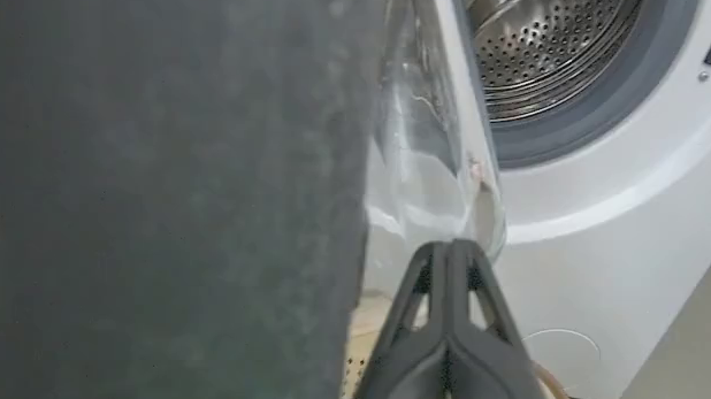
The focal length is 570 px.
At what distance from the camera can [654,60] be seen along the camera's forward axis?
18.31 inches

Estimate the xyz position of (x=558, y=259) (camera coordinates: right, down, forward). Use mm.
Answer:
(212, 64, 567)

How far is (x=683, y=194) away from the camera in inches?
19.78

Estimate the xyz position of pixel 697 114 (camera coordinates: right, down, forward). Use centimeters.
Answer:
(31.5, -8.1, 47.8)

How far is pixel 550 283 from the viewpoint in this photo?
23.03 inches

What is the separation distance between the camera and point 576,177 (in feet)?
1.75

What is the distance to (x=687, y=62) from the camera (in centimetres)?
45.9

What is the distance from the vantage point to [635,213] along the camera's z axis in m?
0.52

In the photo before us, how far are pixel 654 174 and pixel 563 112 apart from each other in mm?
109

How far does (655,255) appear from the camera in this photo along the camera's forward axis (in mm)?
544

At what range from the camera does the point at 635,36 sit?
1.560ft

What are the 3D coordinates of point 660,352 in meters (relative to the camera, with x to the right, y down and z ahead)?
(0.480, 0.245, 0.814)

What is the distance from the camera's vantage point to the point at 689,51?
0.45 m
